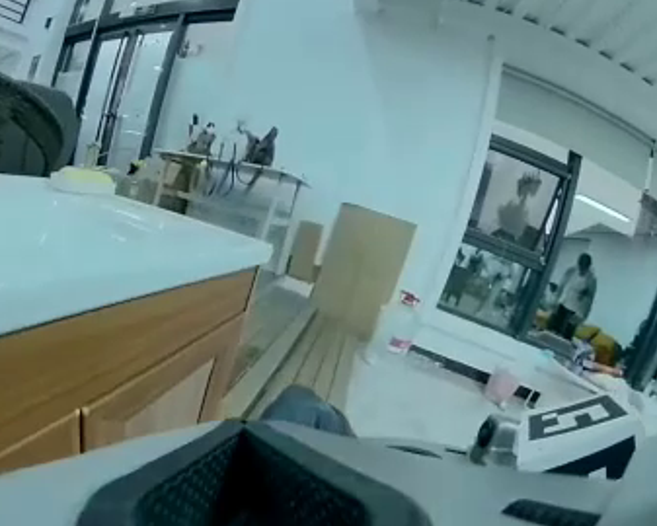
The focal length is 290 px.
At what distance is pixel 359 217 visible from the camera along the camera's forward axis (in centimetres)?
241.6

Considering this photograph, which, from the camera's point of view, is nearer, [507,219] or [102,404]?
[102,404]

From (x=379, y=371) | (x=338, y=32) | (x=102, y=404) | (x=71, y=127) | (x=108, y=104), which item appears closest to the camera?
(x=102, y=404)

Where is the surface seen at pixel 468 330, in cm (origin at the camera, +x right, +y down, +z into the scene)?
(122.8, 56.0, 254.3)

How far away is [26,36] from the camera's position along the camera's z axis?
251.1 centimetres

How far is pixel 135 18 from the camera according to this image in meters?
2.67

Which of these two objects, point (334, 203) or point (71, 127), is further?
point (334, 203)

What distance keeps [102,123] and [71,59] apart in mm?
1730

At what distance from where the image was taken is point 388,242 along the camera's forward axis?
240.2 centimetres

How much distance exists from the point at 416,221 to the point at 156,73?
3410 mm

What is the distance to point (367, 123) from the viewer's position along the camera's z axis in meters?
2.35

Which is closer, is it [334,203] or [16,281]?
[16,281]

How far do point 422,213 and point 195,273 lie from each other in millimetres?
2347

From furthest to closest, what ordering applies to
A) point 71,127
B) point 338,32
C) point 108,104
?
point 108,104 → point 338,32 → point 71,127

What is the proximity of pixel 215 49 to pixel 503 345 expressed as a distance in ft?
13.67

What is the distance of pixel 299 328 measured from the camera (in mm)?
1736

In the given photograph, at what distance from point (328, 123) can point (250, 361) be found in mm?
2019

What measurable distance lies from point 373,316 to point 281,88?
2097 mm

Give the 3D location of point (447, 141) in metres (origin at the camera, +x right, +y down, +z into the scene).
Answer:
(0.968, -0.947, 2.301)

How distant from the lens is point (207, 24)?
2742 millimetres

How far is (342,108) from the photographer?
7.701 ft

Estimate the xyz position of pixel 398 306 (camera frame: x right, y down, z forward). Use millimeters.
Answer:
(473, 288, 2015)

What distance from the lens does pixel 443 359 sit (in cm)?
252.6
